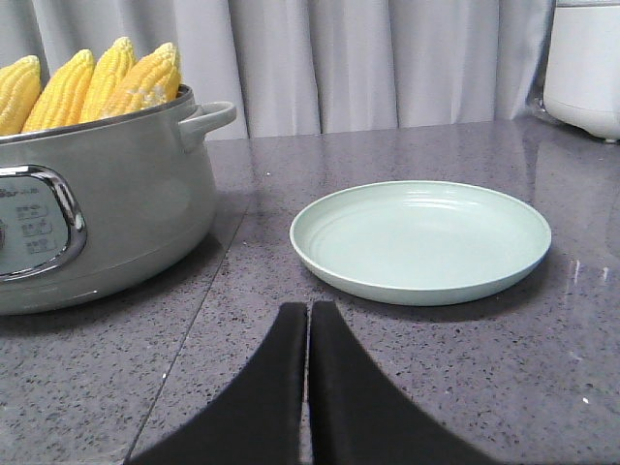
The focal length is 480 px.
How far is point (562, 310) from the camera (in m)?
0.311
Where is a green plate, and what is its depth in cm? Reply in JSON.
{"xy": [421, 238], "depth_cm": 40.5}
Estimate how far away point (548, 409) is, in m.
0.240
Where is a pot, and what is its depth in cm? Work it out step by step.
Position in the image: (97, 224)
Edges: (92, 122), (138, 283)
Apparent size = sqrt((138 - 92)^2 + (283 - 122)^2) = 167 px
True size ≈ 12.0 cm
Distance from the camera = focal length * true size / apparent size = 480 * 12.0 / 167 = 34.5 cm
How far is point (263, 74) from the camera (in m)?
0.790
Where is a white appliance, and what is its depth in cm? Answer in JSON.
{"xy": [584, 58], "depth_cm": 60.2}
